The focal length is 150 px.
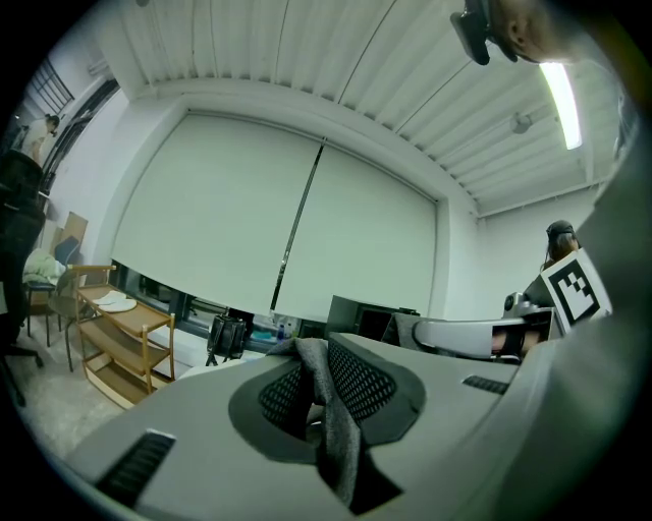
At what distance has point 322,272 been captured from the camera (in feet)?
4.171

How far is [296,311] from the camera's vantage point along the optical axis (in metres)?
1.179

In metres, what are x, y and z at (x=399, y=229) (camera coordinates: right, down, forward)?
(0.804, -0.351, 1.576)

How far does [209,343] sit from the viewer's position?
0.880m

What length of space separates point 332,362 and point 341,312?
2.568 ft

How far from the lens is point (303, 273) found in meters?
1.222

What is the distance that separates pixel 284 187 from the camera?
124.0 cm

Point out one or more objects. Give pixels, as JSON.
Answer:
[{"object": "grey webbing strap", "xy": [334, 421]}]

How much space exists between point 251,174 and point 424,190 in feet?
6.736

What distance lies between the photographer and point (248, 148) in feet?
3.833

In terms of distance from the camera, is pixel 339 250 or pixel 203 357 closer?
pixel 203 357

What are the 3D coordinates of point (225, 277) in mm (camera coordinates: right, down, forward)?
(-762, 121, 1041)

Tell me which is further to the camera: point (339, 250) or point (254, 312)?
point (339, 250)

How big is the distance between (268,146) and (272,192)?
542 mm

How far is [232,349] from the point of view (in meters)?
0.903

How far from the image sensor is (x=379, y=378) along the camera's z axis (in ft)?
0.202

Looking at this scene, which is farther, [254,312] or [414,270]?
[414,270]

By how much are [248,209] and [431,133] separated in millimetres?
2067
